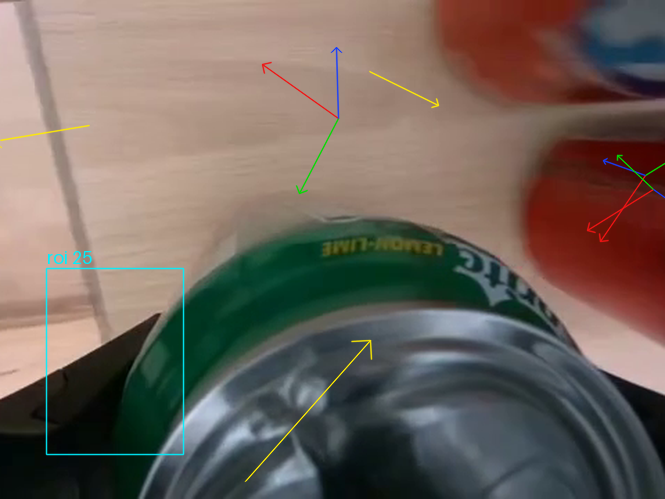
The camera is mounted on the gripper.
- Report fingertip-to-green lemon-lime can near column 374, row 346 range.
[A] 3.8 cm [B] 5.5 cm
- B
